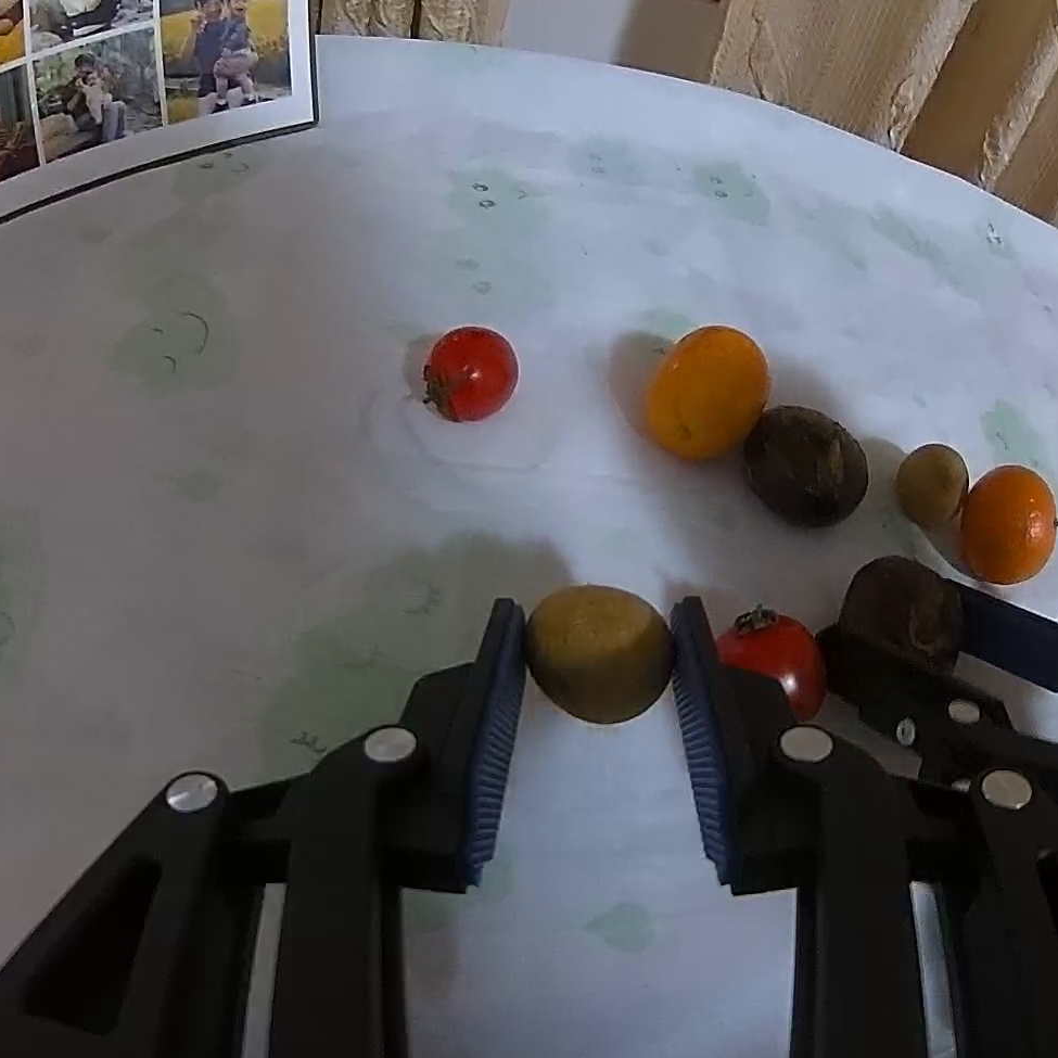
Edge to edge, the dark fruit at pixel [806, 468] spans 4 cm.
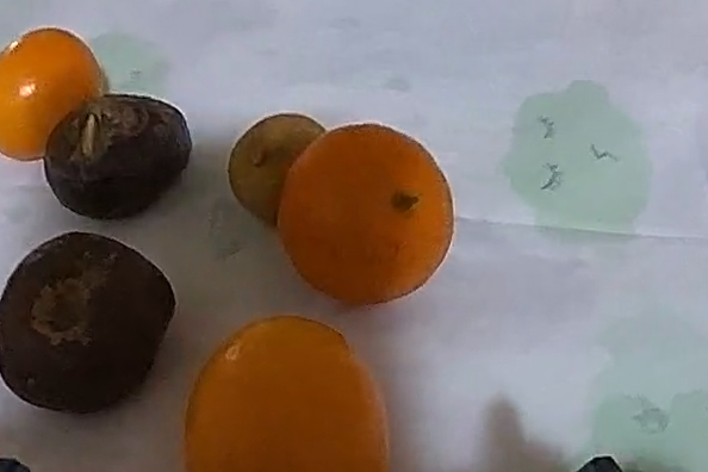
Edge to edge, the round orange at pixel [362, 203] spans 4 cm.
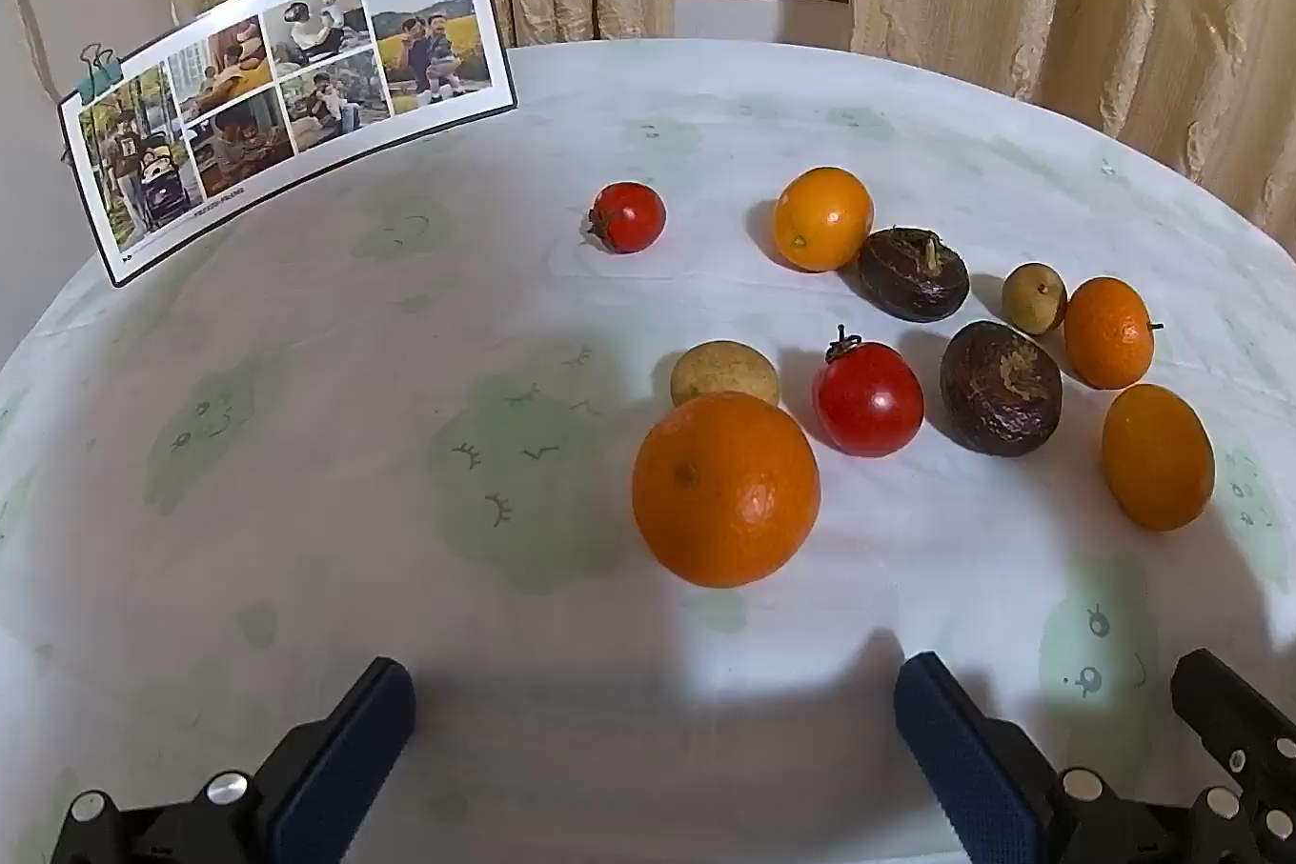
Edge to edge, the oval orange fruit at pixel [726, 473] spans 4 cm.
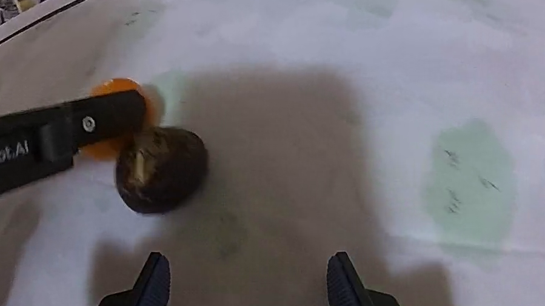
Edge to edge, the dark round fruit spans 4 cm.
